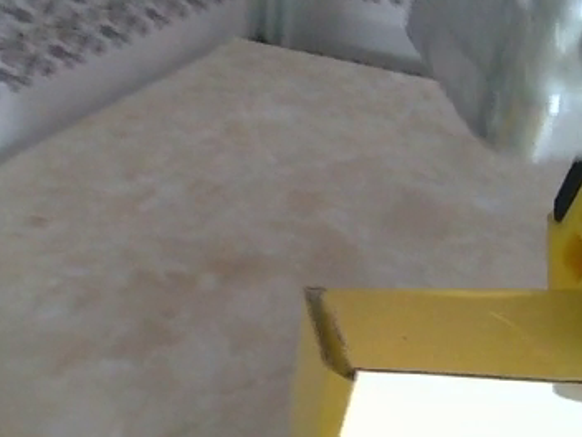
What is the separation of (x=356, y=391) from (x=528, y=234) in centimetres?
33.3

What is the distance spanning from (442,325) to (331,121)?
426 mm

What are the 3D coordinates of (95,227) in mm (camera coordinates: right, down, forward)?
(-127, 6, 412)

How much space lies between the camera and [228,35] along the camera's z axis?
0.73m

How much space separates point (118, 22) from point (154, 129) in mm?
122

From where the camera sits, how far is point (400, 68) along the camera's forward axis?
2.267 feet

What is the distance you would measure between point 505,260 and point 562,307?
26.1cm

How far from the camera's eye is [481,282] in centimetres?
38.4

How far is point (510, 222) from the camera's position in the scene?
1.430 ft

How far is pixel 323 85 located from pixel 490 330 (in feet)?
1.64

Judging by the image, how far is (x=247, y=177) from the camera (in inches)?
18.55

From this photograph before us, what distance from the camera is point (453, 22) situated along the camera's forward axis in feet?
0.31

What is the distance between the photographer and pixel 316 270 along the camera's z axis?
38.6 cm

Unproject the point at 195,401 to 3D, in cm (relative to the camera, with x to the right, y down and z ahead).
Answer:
(-4.4, 8.6, 29.8)

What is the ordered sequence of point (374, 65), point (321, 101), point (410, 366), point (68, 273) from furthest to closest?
point (374, 65) > point (321, 101) > point (68, 273) > point (410, 366)

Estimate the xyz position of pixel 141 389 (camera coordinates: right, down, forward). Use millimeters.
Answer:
(-71, 82, 302)

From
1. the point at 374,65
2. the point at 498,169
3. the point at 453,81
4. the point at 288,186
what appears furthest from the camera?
the point at 374,65

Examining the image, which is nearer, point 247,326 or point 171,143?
point 247,326

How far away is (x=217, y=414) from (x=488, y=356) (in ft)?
0.61

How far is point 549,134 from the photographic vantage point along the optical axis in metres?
0.08

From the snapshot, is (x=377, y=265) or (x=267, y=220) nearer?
(x=377, y=265)

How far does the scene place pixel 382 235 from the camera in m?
0.42

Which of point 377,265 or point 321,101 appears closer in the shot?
point 377,265
